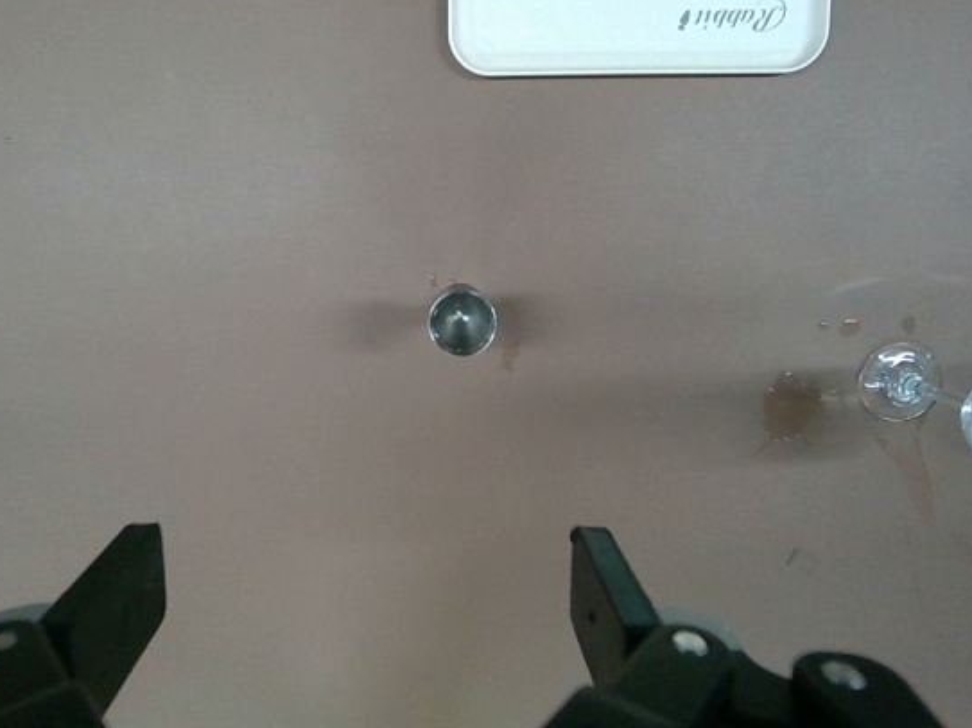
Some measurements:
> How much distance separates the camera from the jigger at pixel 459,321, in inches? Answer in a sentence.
I'd say 22.2 in.
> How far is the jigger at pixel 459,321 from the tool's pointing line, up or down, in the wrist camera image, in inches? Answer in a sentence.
You need 0.5 in up.
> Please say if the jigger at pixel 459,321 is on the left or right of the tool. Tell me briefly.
The jigger at pixel 459,321? right.
